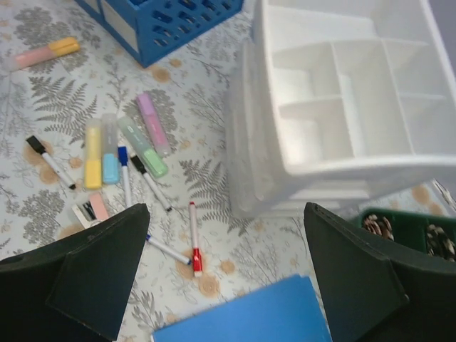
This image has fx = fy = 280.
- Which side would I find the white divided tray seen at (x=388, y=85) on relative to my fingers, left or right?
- Right.
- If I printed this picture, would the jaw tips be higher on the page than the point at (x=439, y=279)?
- Yes.
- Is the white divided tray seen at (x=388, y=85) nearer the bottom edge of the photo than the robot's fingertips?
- No.
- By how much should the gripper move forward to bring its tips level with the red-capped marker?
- 84 mm.
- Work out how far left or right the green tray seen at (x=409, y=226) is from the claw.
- 298 mm right.
